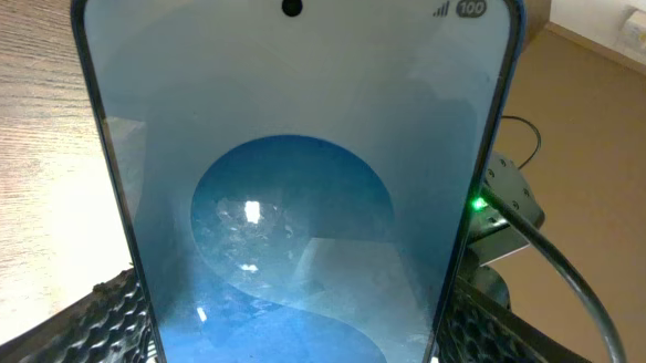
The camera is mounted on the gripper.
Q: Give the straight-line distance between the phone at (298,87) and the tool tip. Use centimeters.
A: approximately 6 cm
